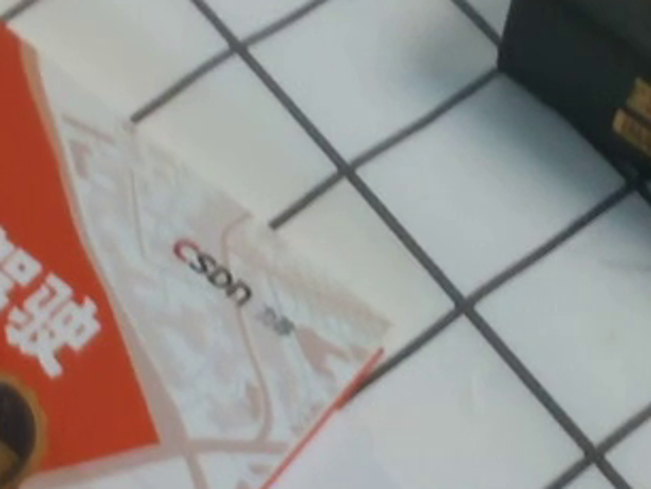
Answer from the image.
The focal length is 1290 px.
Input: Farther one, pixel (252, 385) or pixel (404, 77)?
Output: pixel (404, 77)
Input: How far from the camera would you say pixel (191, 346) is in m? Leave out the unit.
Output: 0.239
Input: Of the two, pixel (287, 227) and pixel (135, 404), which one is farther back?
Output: pixel (287, 227)
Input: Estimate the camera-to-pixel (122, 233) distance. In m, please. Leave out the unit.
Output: 0.250
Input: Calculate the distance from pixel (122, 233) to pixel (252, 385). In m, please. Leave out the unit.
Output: 0.040
